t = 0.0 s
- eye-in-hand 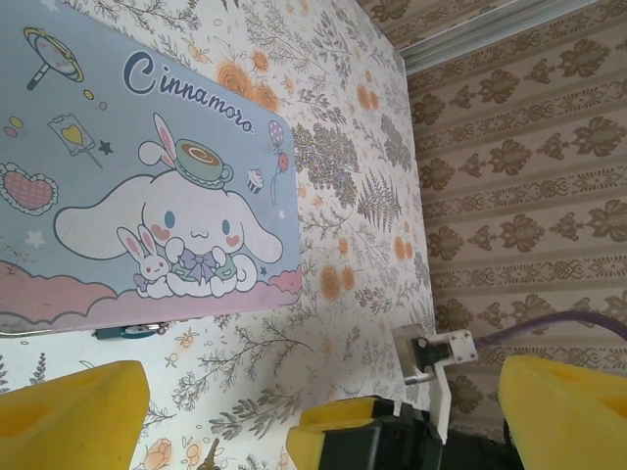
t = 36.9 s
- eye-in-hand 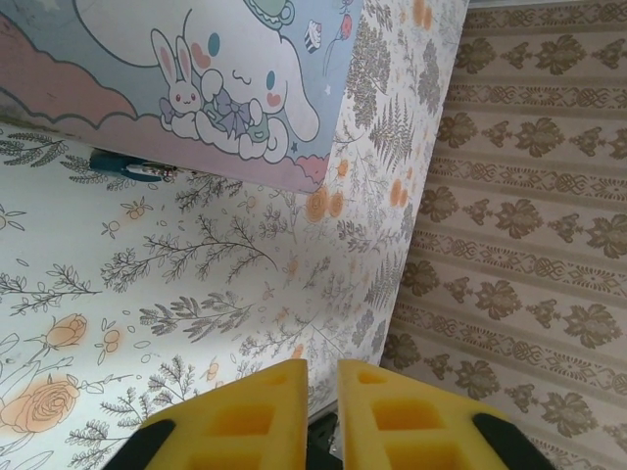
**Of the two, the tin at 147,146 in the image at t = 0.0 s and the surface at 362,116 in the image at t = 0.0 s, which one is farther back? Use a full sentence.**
Between the tin at 147,146 in the image at t = 0.0 s and the surface at 362,116 in the image at t = 0.0 s, the one lying at greater depth is the surface at 362,116 in the image at t = 0.0 s.

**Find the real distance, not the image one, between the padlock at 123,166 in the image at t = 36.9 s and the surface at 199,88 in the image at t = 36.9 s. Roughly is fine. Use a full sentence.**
The padlock at 123,166 in the image at t = 36.9 s and the surface at 199,88 in the image at t = 36.9 s are 6 cm apart.

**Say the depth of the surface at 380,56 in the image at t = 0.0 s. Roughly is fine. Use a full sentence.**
The z-distance from the camera to the surface at 380,56 in the image at t = 0.0 s is 66 cm.

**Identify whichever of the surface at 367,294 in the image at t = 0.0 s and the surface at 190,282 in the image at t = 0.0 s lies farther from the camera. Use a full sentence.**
Between the surface at 190,282 in the image at t = 0.0 s and the surface at 367,294 in the image at t = 0.0 s, the one that lies farther from the camera is the surface at 367,294 in the image at t = 0.0 s.

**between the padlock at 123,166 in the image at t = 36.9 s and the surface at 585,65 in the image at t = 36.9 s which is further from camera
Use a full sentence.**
Of the padlock at 123,166 in the image at t = 36.9 s and the surface at 585,65 in the image at t = 36.9 s, the more remote from the camera is the surface at 585,65 in the image at t = 36.9 s.

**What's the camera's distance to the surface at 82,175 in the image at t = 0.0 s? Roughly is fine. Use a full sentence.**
The surface at 82,175 in the image at t = 0.0 s is at a depth of 15 cm.

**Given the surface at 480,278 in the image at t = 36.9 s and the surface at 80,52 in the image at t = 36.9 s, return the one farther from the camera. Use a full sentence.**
Of the surface at 480,278 in the image at t = 36.9 s and the surface at 80,52 in the image at t = 36.9 s, the camera is farther from the surface at 480,278 in the image at t = 36.9 s.

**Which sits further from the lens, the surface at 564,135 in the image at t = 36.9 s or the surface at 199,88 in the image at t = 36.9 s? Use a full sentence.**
Of the surface at 199,88 in the image at t = 36.9 s and the surface at 564,135 in the image at t = 36.9 s, the more remote from the camera is the surface at 564,135 in the image at t = 36.9 s.

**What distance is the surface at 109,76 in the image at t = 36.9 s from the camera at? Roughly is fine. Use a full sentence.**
The z-distance from the camera to the surface at 109,76 in the image at t = 36.9 s is 11 cm.

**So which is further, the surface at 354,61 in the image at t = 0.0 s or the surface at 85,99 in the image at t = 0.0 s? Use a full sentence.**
Of the surface at 354,61 in the image at t = 0.0 s and the surface at 85,99 in the image at t = 0.0 s, the camera is farther from the surface at 354,61 in the image at t = 0.0 s.

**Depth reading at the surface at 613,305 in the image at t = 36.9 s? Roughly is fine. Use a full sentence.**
The distance between the camera and the surface at 613,305 in the image at t = 36.9 s comes out to 57 cm.

